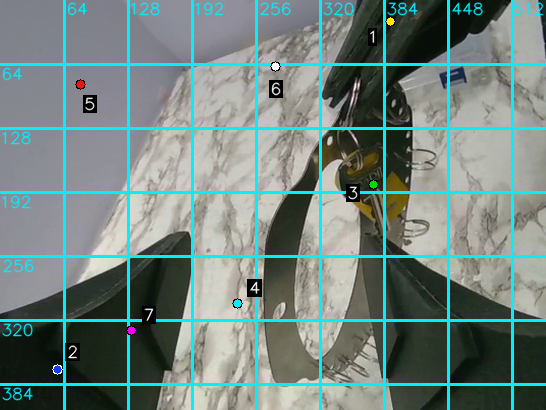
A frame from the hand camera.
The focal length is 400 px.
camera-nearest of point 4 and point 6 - Point 4.
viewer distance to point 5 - 74.4 centimetres.
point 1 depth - 13.8 centimetres.
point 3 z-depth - 16.8 centimetres.
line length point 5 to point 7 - 76.1 centimetres.
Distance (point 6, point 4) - 44.0 centimetres.
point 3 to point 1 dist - 6.4 centimetres.
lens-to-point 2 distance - 7.0 centimetres.
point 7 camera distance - 10.0 centimetres.
